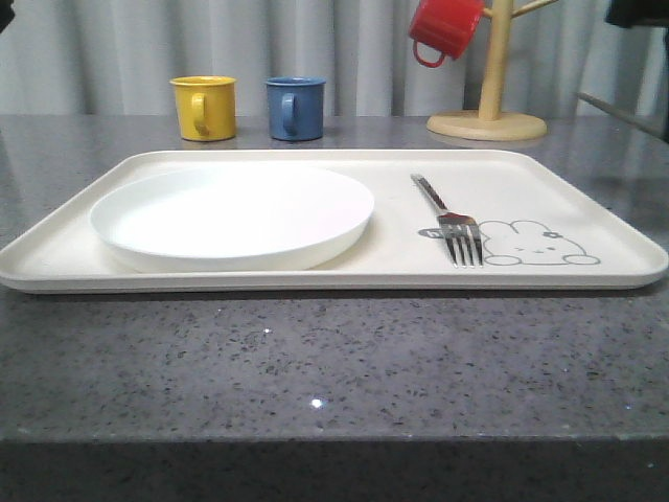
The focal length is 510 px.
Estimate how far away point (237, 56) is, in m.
0.740
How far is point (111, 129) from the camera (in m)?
0.853
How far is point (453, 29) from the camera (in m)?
0.610
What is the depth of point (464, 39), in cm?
61.2
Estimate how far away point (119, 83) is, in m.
0.817
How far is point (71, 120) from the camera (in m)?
0.778
